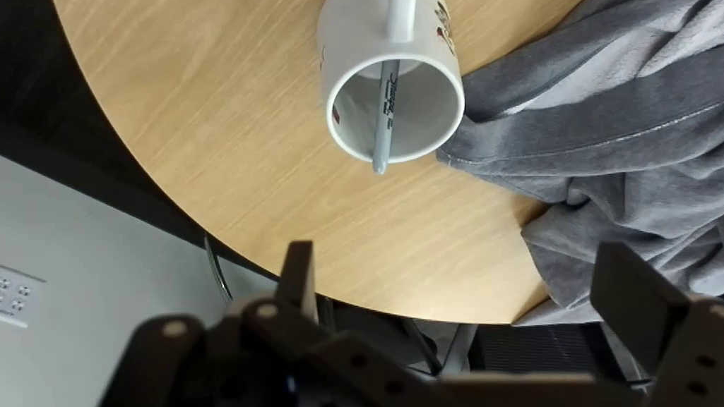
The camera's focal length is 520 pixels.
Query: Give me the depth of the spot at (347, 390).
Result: About 8.4 cm
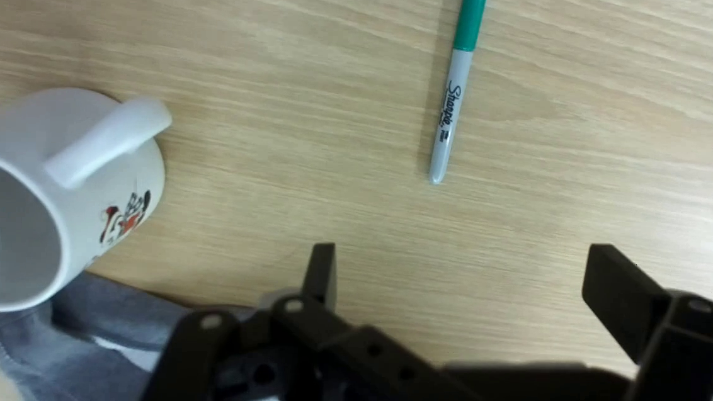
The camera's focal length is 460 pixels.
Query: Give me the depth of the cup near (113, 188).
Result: About 24.8 cm
